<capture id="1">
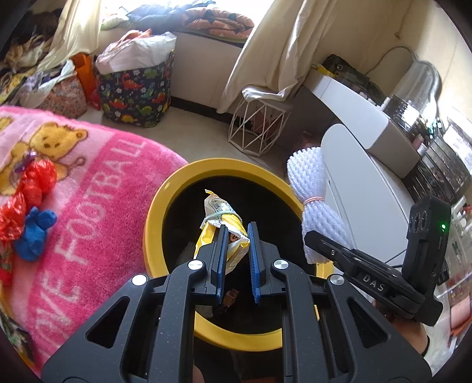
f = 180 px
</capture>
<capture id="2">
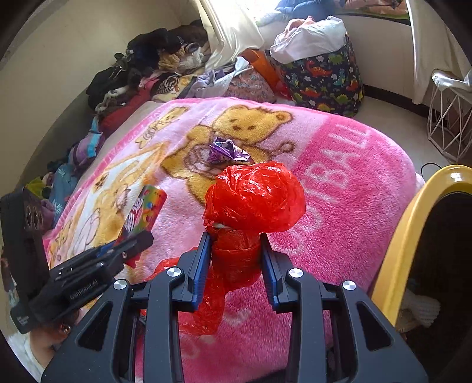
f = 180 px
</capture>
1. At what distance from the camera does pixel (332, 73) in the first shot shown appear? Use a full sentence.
Pixel (332, 73) in the first shot shown appears at a camera distance of 865 millimeters.
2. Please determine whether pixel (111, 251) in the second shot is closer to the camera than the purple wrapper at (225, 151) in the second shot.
yes
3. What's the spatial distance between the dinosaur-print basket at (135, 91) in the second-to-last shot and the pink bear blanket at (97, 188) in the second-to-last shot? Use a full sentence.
In the real scene, the dinosaur-print basket at (135, 91) in the second-to-last shot and the pink bear blanket at (97, 188) in the second-to-last shot are separated by 923 millimeters, point to point.
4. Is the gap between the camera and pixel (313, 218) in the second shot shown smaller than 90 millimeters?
no
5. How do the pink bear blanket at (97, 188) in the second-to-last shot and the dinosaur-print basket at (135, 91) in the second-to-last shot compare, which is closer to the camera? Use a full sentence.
In the depth comparison of the pink bear blanket at (97, 188) in the second-to-last shot and the dinosaur-print basket at (135, 91) in the second-to-last shot, the closer one is the pink bear blanket.
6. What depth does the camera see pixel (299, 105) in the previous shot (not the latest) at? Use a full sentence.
Pixel (299, 105) in the previous shot (not the latest) has a depth from the camera of 1189 millimeters.
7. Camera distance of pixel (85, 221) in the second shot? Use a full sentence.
From the lens, pixel (85, 221) in the second shot is about 372 millimeters away.
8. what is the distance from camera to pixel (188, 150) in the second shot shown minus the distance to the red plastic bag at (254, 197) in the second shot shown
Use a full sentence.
Pixel (188, 150) in the second shot shown sits deeper in the scene than the red plastic bag at (254, 197) in the second shot shown, by 211 millimeters.
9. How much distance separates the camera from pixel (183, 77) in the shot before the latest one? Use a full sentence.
The estimated depth of pixel (183, 77) in the shot before the latest one from the camera is 1159 millimeters.
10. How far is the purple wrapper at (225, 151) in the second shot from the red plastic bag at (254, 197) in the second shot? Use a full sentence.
The purple wrapper at (225, 151) in the second shot and the red plastic bag at (254, 197) in the second shot sit about 161 millimeters from each other.
